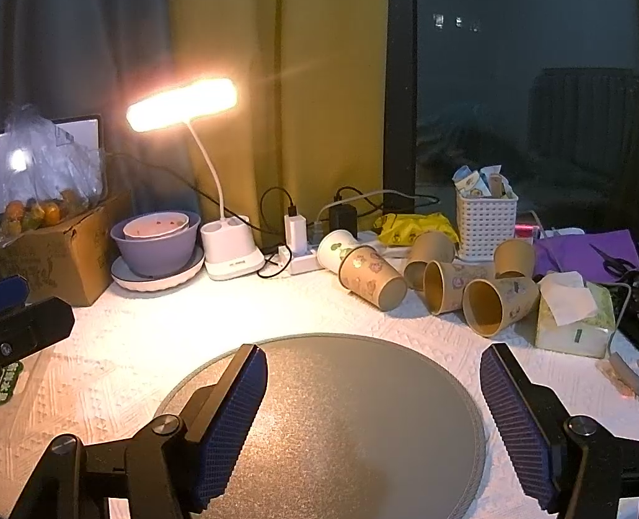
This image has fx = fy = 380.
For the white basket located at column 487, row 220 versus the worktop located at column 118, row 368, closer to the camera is the worktop.
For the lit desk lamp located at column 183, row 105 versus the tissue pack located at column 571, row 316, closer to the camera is the tissue pack.
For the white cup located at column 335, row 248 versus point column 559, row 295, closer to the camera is point column 559, row 295.
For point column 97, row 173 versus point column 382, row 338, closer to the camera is point column 382, row 338.
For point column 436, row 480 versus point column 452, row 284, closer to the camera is point column 436, row 480.
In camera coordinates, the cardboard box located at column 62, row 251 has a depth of 49.1 cm.
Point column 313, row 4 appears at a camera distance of 50.8 cm.
